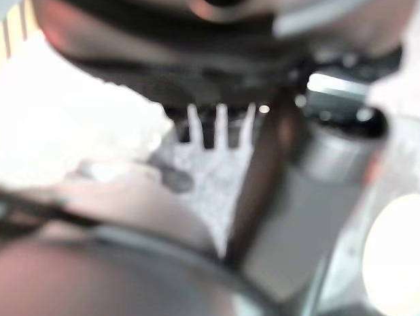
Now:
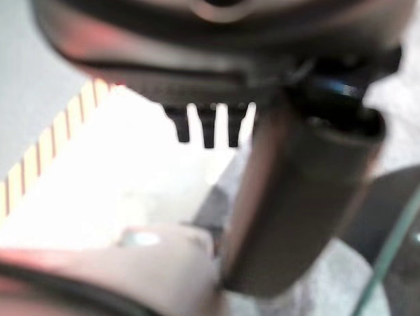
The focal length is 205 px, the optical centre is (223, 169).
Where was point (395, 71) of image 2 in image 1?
on the gripper
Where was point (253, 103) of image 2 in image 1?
on the gripper
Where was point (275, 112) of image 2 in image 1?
on the gripper
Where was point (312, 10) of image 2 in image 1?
on the gripper
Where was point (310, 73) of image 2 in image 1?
on the gripper
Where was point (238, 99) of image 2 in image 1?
on the gripper
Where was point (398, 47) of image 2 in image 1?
on the gripper
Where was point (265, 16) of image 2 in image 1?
on the gripper
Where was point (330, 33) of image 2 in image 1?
on the gripper
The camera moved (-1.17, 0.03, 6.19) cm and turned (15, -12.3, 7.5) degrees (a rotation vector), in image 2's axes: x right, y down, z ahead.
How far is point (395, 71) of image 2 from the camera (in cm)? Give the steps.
In image 1: it moves with the camera, so can't triangulate
Depth by eye: about 5.0 cm
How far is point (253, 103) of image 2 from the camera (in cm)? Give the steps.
In image 1: it moves with the camera, so can't triangulate
Depth by eye: about 6.0 cm
